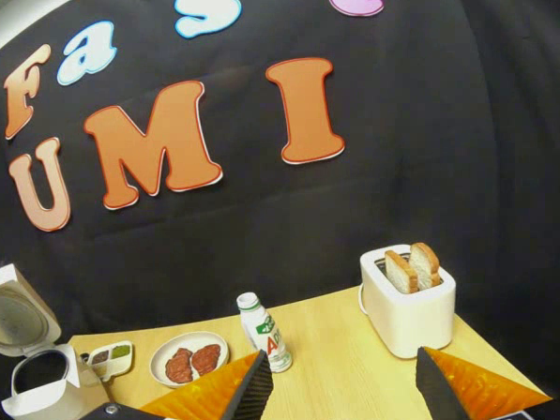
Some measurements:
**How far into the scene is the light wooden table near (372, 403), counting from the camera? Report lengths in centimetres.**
37.5 centimetres

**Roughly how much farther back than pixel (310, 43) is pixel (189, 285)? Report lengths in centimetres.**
16.7 centimetres

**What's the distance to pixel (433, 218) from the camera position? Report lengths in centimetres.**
78.4 centimetres

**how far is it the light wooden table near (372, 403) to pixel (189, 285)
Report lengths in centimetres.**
61.7 centimetres

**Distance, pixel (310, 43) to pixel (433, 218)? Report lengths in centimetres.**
65.1 centimetres

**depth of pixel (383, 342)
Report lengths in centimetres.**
51.8 centimetres

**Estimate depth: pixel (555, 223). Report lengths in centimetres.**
52.8 centimetres

